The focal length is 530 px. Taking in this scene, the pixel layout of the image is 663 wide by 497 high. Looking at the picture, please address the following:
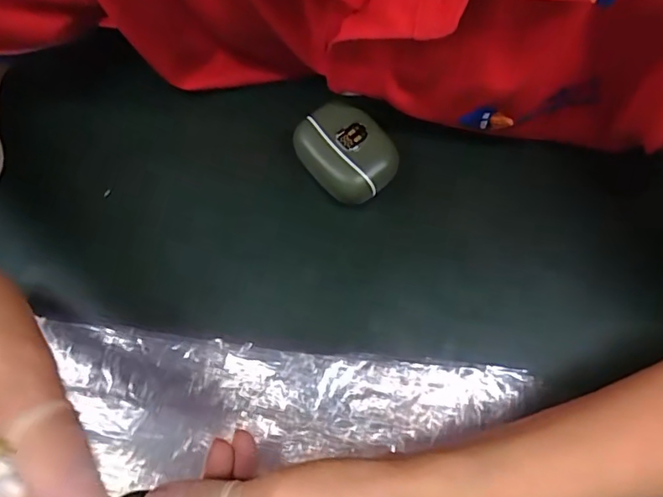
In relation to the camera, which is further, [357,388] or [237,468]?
[357,388]

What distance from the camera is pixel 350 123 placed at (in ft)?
0.984

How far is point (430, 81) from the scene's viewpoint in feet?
0.869

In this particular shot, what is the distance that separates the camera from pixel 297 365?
28.4 centimetres

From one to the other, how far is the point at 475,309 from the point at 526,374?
0.138ft

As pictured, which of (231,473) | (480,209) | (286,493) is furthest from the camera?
(480,209)

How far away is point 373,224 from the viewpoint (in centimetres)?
31.4

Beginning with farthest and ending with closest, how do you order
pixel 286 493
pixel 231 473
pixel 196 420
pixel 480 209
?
pixel 480 209 → pixel 196 420 → pixel 231 473 → pixel 286 493

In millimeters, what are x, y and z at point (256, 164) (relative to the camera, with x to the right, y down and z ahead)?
(-46, -51, 327)

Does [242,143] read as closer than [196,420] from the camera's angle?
No

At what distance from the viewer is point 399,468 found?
0.596 feet

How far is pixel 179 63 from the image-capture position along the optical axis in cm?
30.4

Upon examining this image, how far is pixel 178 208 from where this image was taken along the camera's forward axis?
1.101ft

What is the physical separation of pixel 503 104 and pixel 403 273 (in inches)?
4.10

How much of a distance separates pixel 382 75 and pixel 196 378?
18.6 cm

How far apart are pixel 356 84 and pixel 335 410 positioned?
0.171 meters

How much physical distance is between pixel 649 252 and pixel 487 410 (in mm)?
121

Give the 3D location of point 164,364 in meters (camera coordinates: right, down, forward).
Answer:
(-0.091, 0.063, 0.290)

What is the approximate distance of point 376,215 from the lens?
1.034ft

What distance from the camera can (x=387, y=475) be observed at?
0.179 metres

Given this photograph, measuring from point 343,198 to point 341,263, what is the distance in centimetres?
3.7

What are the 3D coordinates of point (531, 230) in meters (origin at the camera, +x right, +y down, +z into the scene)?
(0.112, -0.010, 0.299)

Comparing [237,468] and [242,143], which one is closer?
[237,468]
